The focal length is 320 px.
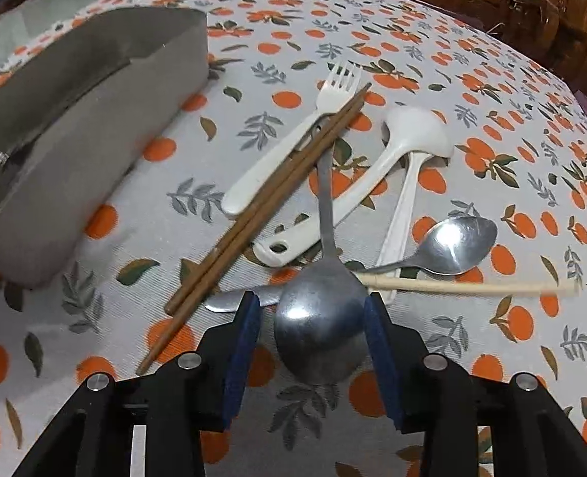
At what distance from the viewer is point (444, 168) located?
0.193m

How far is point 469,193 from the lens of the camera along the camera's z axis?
0.185 m

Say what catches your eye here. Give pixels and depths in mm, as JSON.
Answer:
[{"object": "small metal spoon", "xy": [456, 243], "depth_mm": 142}, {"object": "large metal spoon", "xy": [321, 340], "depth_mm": 120}]

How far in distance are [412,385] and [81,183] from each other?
15.9 centimetres

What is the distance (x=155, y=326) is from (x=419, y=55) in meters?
0.356

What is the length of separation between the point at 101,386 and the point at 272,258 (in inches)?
3.53

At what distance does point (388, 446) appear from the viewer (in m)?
0.107

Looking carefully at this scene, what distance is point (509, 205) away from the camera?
18.4cm

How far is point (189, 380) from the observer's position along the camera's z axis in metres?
0.074

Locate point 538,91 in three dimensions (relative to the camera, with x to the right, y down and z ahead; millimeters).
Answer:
(358, -214, 319)

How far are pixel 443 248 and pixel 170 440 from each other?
14.2 cm

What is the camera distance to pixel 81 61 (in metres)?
0.192

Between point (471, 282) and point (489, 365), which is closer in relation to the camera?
point (489, 365)

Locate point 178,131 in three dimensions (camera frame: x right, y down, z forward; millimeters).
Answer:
(-74, -67, 184)

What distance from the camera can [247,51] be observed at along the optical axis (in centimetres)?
24.5

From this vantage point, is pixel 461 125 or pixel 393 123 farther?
pixel 461 125

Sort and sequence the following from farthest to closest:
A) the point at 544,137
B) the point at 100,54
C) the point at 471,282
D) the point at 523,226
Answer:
the point at 544,137, the point at 100,54, the point at 523,226, the point at 471,282

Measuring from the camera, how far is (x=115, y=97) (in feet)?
0.416
